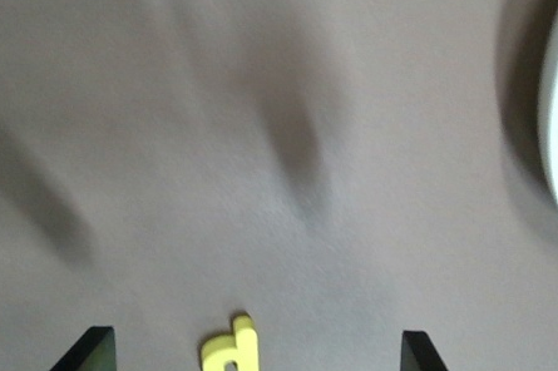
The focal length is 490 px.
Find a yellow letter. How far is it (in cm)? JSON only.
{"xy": [237, 346], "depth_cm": 19.9}
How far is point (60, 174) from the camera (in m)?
0.16
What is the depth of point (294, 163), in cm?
17.7
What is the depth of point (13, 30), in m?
0.14
